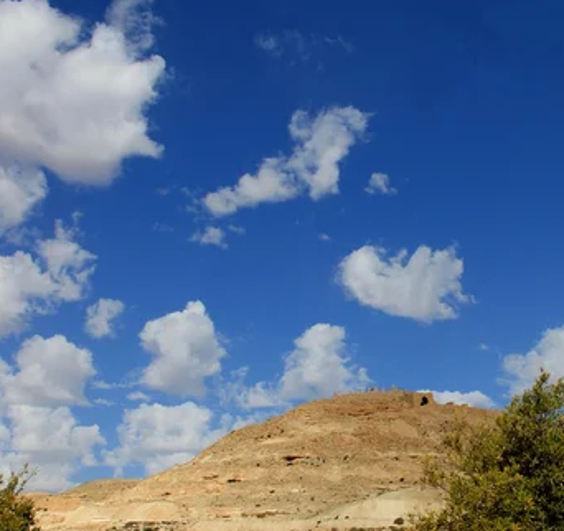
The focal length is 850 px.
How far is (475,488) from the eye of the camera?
22.1 metres

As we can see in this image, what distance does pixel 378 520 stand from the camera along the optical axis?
223 ft

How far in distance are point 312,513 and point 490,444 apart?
54.5m

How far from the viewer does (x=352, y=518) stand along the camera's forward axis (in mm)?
69532

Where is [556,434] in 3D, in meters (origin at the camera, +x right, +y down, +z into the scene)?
(7.14, 4.48, 22.74)

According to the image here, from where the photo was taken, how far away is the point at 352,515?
70.3 meters

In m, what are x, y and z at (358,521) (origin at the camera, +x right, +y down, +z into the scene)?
(6.19, 20.96, 68.63)

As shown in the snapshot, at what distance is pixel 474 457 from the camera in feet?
76.8

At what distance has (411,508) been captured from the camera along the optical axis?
70750mm

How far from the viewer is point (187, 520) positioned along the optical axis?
77.7 metres

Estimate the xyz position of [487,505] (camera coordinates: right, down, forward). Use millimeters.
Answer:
(5220, 6179, 21932)

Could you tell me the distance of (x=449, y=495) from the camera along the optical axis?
23.0 m

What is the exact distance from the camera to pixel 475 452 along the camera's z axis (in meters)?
23.4

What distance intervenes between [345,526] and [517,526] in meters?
48.7
